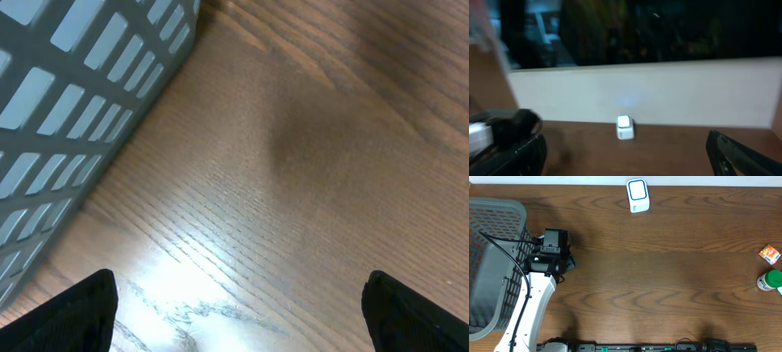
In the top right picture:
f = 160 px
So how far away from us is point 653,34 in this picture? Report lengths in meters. 0.818m
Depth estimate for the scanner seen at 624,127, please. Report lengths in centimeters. 89.8cm
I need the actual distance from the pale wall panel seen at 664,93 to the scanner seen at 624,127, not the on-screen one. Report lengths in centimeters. 30.2cm
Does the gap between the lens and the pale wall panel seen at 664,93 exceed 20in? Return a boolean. true
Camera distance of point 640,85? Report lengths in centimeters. 91.8cm
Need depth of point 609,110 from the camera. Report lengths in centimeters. 102.6cm
